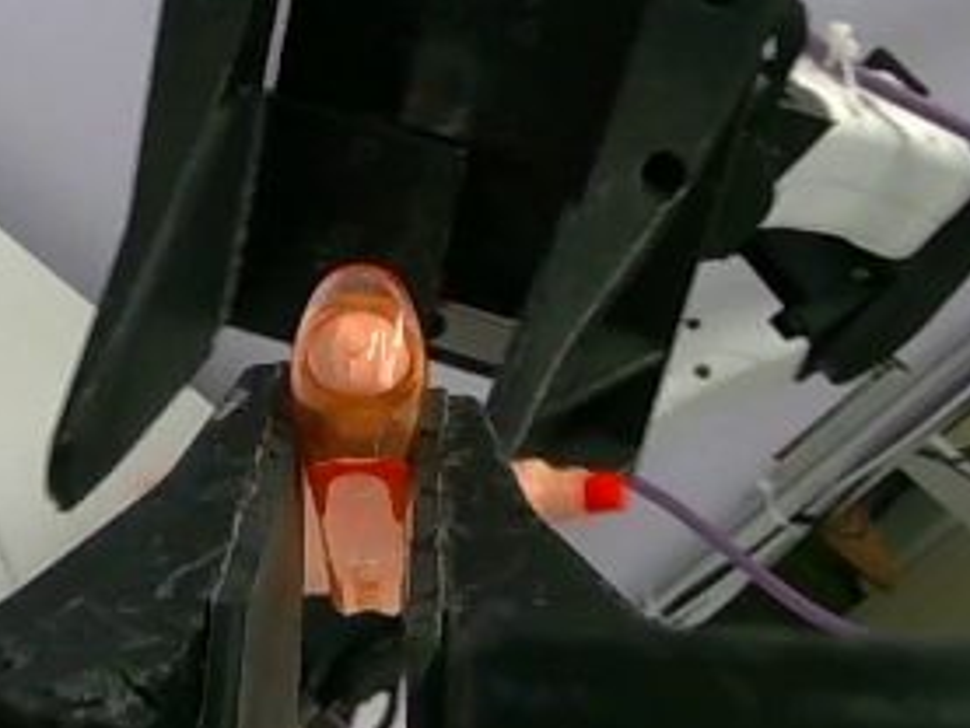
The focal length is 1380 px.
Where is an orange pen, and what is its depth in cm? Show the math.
Location: (362, 351)
Endpoints: (299, 441), (411, 441)
Size in the image = 411 − 299 = 112 px
True size ≈ 1.0 cm
Distance = focal length × true size ÷ size in the image = 1380 × 1.0 ÷ 112 = 12.3 cm
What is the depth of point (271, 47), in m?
0.27
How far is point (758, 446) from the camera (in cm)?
88.5
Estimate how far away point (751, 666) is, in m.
0.03
